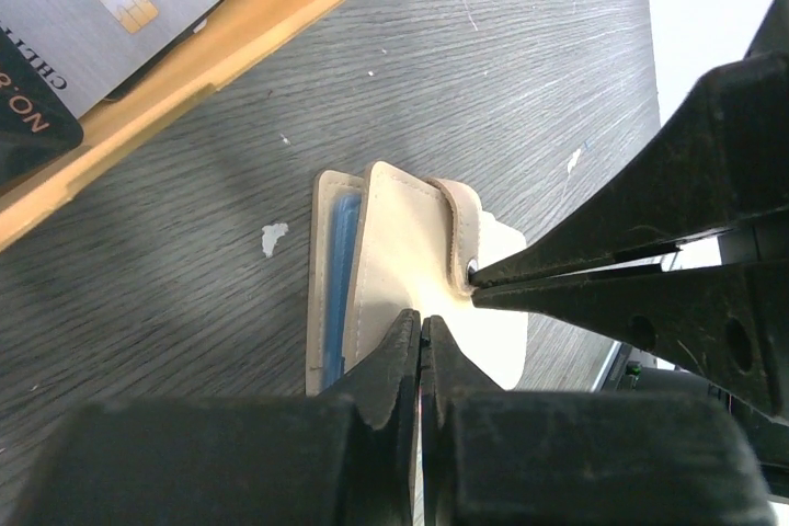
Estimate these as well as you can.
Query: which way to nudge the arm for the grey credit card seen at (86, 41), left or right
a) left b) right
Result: a
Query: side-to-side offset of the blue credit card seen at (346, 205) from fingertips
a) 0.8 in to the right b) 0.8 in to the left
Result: b
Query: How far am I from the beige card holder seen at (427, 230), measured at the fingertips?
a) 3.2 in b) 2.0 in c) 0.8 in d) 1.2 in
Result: d
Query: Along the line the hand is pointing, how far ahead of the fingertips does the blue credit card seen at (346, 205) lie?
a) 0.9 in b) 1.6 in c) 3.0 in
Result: a
